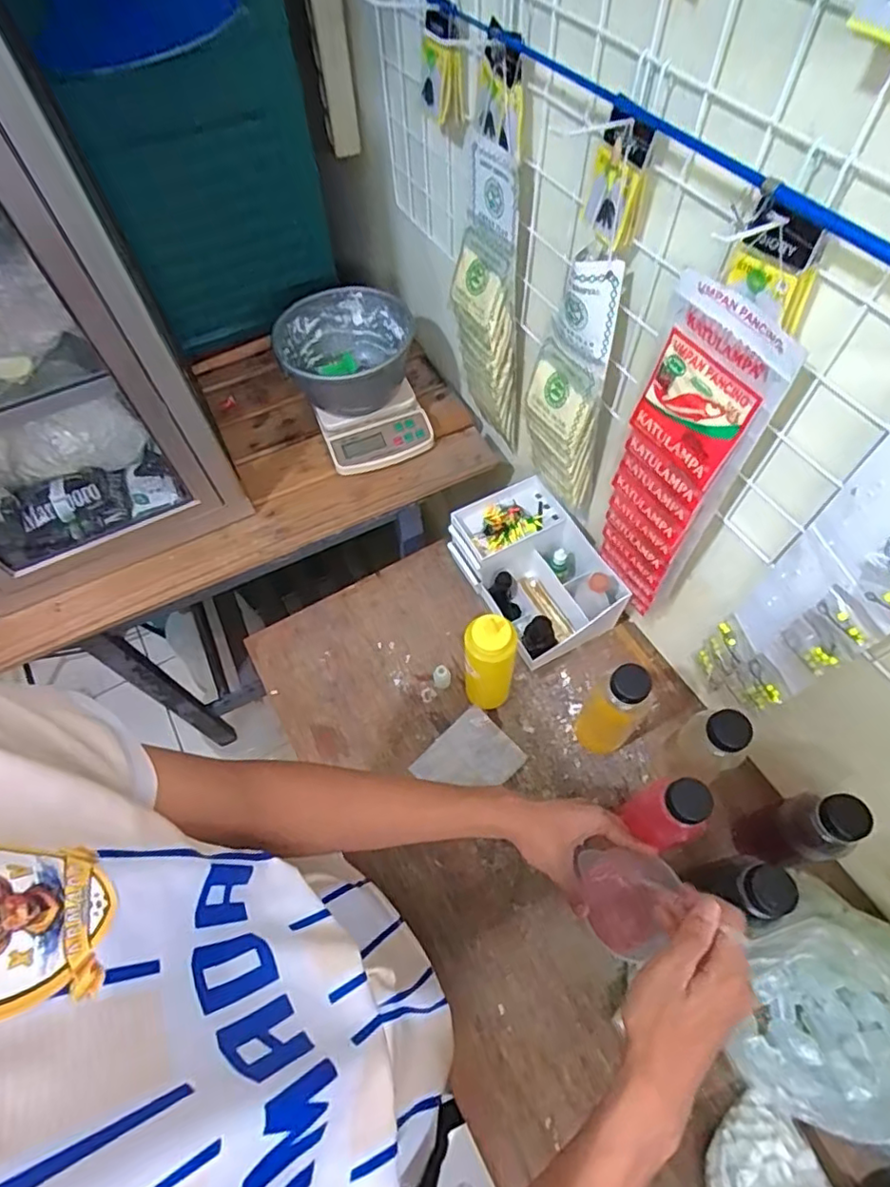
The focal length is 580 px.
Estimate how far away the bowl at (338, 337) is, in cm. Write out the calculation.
Edge pixels: (271, 342), (412, 342)
True span: about 20.5 cm
Span in pixels = 412 - 271 = 141 px
Depth = focal length * true span / span in pixels = 580 * 20.5 / 141 = 84.3 cm
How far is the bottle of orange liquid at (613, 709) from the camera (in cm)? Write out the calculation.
Edge pixels: (645, 667), (585, 750)
True span: about 11.8 cm
Span in pixels = sqrt((645 - 585)^2 + (750 - 667)^2) = 102 px
Depth = focal length * true span / span in pixels = 580 * 11.8 / 102 = 67.1 cm
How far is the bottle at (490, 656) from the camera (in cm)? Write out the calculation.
Edge pixels: (490, 613), (490, 710)
True span: about 11.8 cm
Span in pixels = 710 - 613 = 97 px
Depth = focal length * true span / span in pixels = 580 * 11.8 / 97 = 70.6 cm
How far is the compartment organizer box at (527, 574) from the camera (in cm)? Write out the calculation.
Edge pixels: (485, 497), (588, 643)
True span: about 24.9 cm
Span in pixels = sqrt((588 - 485)^2 + (643 - 497)^2) = 179 px
Depth = focal length * true span / span in pixels = 580 * 24.9 / 179 = 80.7 cm
